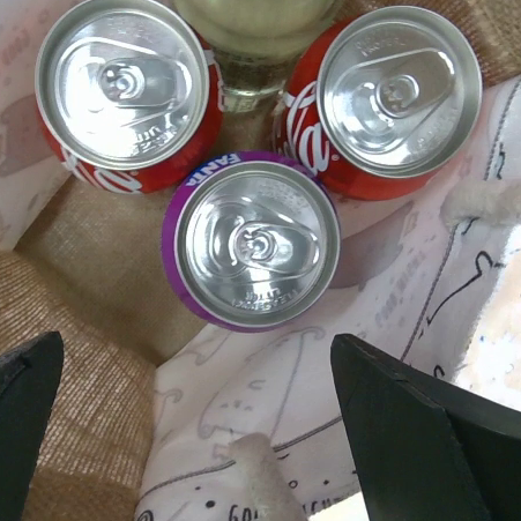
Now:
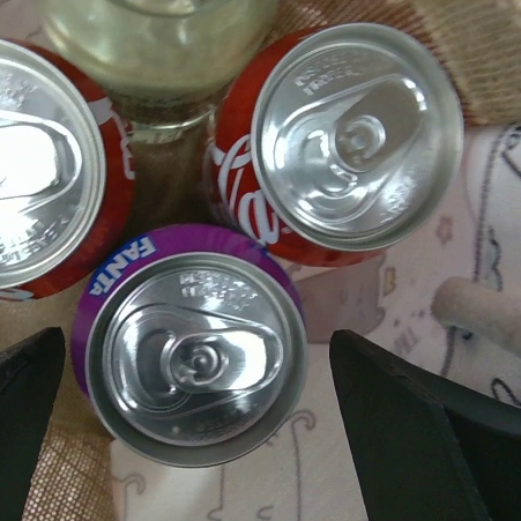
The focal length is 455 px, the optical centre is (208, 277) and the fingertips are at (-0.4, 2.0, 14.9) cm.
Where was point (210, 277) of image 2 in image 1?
[274, 184]
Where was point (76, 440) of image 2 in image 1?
[127, 352]
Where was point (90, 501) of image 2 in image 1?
[133, 398]
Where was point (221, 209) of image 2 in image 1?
[284, 148]
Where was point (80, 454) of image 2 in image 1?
[128, 363]
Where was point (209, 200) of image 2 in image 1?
[275, 146]
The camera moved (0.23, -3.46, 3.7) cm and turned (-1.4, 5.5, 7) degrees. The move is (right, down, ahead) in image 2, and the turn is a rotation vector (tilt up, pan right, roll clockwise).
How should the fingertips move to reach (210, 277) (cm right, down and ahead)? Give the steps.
Match in image 1: (274, 184)
Lens distortion: small
Without the rotation = (274, 184) rotated by (1.4, -5.5, -7) degrees = (218, 168)
Disparity in y = 168 - 277 = -109 px
Pixels from centre = 168 - 277 = -109 px
Depth = (focal length · move down - pixels from centre · move ahead) / disparity = (455 · (-3.46) - (-109) · 3.7) / (-109) = (-1574.3 - (-403.3)) / (-109) = -1171 / (-109) = 10.7 cm
Right of the camera = (x - centre x) · depth / focal length = (210 - 208) · 10.7 / 455 = 0.0 cm
Down from the camera = (y - centre y) · depth / focal length = (277 - 277) · 10.7 / 455 = 0.0 cm
From the fingertips = (right, down, depth) - fingertips = (0.0, 0.0, 10.7) - (-0.4, 2.0, 14.9) = (0.4, -2.0, -4.2) cm
Between the fingers? no
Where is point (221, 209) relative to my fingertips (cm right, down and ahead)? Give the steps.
Match in image 1: (284, 148)
Lens distortion: small
Without the rotation = (284, 148) rotated by (1.4, -5.5, -7) degrees = (223, 132)
Disparity in y = 132 - 209 = -77 px
Pixels from centre = 132 - 277 = -145 px
Depth = (focal length · move down - pixels from centre · move ahead) / disparity = (455 · (-3.46) - (-145) · 3.7) / (-77) = (-1574.3 - (-536.5)) / (-77) = -1037.8 / (-77) = 13.5 cm
Right of the camera = (x - centre x) · depth / focal length = (221 - 208) · 13.5 / 455 = 0.4 cm
Down from the camera = (y - centre y) · depth / focal length = (209 - 277) · 13.5 / 455 = -2.0 cm
From the fingertips = (right, down, depth) - fingertips = (0.4, -2.0, 13.5) - (-0.4, 2.0, 14.9) = (0.8, -4.0, -1.4) cm
Between the fingers? no
